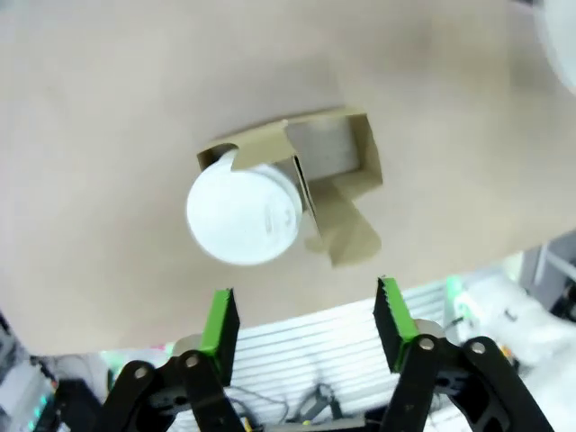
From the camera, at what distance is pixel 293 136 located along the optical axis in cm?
40.0

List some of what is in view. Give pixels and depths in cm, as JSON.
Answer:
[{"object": "carrier", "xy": [346, 157], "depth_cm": 41.5}]

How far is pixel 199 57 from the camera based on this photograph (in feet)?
1.159

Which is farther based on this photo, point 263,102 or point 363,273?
point 363,273

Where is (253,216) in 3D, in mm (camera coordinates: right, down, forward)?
(-25, -3, 238)

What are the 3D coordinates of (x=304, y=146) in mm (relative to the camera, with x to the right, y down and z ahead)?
(21, -94, 406)

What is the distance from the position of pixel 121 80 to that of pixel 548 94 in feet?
2.159

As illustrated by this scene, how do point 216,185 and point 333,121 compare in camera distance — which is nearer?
point 216,185

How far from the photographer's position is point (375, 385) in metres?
0.778

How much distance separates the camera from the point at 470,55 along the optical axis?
1.218 feet

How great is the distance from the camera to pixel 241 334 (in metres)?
0.677

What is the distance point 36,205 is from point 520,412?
567 mm

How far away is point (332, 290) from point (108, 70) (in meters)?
0.447

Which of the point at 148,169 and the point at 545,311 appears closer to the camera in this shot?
the point at 148,169

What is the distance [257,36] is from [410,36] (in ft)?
0.652

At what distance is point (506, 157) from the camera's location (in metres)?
0.432

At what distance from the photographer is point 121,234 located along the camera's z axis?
42.5 cm

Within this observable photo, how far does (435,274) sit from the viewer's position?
1.636 feet
